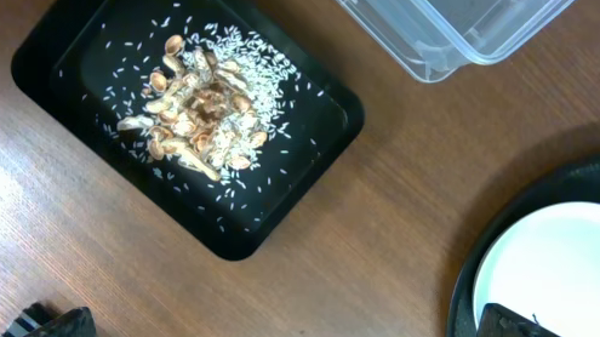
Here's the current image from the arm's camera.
Tell me the distance from the viewpoint to pixel (285,155).
(A) 27.7 inches
(B) 15.0 inches
(C) 8.1 inches
Answer: B
Is pixel (341,267) more distant from the camera than 24 inches?
(A) No
(B) Yes
Answer: A
Which is at less depth: pixel (491,57) or pixel (388,79)?
(A) pixel (388,79)
(B) pixel (491,57)
Answer: B
Can you tell if pixel (210,97) is more than 9.2 inches away from the camera?
(A) No
(B) Yes
Answer: B
is pixel (486,123) further away than 30 inches from cam
(A) Yes
(B) No
Answer: B
